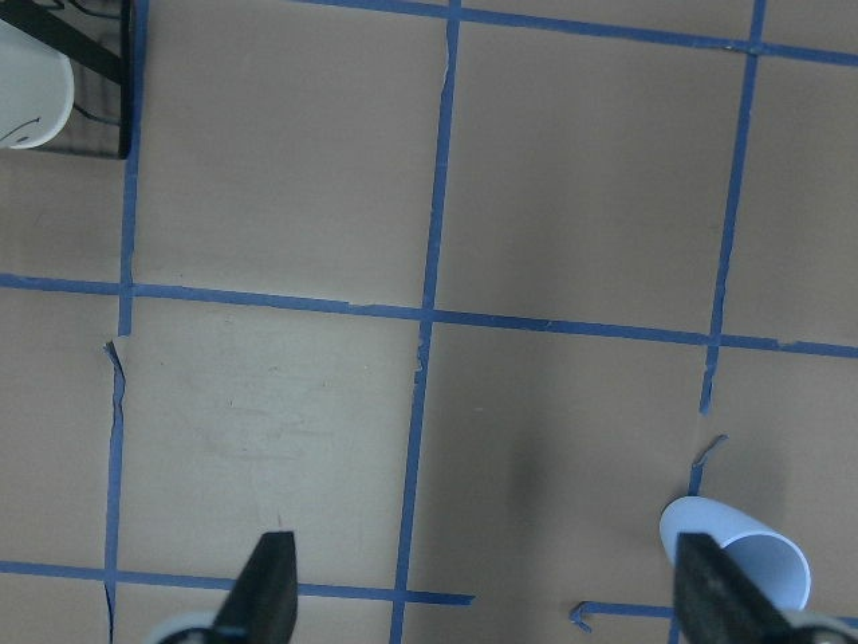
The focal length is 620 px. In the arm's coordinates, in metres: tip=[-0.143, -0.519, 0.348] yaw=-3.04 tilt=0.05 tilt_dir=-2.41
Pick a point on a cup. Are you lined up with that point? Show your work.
Cup: at (772, 562)
Going straight down, the gripper lands at: (431, 361)
Gap right in the image ≈ 0.252 m
Gap up in the image ≈ -0.145 m
Image right, in the arm's axes = (cos(yaw), sin(yaw)) = (cos(-3.04), sin(-3.04)) = (-0.995, -0.101)
Image up, in the arm's axes = (-sin(yaw), cos(yaw)) = (0.101, -0.995)
Move = gap right × image right + gap up × image up = 0.252 × (-0.995, -0.101) + (-0.145) × (0.101, -0.995) = (-0.265, 0.119) m
Target = tip + move = (-0.143, -0.519) + (-0.265, 0.119) = (-0.408, -0.400) m
Length of the move = √((-0.265)² + 0.119²) = 0.290 m
Lined up (within 0.02 m)? 0.290 ≥ 0.02, so no
